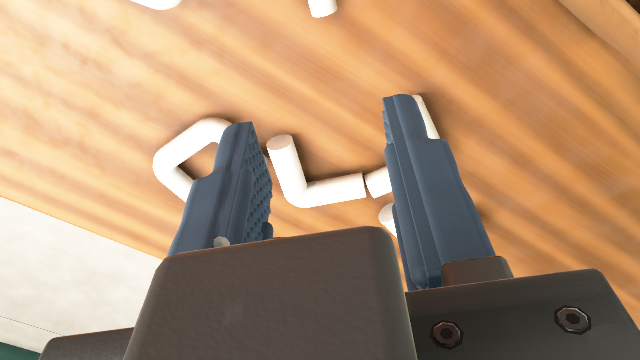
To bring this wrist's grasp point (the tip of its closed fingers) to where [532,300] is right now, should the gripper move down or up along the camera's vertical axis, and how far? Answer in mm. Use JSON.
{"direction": "down", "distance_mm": 31}

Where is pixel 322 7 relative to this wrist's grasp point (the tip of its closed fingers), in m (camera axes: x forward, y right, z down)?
(0.235, 0.001, -0.138)

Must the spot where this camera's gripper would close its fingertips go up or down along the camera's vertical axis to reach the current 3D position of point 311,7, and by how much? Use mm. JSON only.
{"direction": "up", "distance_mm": 140}

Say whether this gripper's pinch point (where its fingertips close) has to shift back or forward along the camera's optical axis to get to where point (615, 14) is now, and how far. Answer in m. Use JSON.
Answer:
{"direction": "forward", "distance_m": 0.061}

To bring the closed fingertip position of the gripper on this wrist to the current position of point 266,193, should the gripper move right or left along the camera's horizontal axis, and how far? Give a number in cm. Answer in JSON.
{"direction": "left", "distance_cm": 2.0}

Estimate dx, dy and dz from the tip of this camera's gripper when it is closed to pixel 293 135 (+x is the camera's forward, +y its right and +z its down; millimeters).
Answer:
(344, -31, -37)

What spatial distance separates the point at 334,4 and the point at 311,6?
2.0 cm

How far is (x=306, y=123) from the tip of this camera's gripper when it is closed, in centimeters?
33.8

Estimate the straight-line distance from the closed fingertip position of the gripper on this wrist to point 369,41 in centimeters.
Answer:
30.8

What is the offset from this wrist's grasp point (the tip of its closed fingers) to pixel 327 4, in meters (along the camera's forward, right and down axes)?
(0.235, 0.005, -0.140)

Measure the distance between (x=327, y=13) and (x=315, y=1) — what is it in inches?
0.57

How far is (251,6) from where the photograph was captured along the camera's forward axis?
0.415 metres

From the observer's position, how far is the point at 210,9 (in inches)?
16.37

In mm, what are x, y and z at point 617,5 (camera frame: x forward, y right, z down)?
(203, 134, -79)

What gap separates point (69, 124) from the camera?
0.489 meters

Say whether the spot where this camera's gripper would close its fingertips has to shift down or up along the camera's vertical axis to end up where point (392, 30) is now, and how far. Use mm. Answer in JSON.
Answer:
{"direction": "up", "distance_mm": 130}

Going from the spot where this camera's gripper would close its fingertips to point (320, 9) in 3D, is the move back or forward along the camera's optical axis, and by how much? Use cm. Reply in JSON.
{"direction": "forward", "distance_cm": 23.6}

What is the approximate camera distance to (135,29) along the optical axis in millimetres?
426

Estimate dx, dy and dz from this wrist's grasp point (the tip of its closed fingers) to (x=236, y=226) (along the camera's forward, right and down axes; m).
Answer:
(-0.047, -0.022, 0.025)

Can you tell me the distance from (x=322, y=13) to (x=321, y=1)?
1.0cm
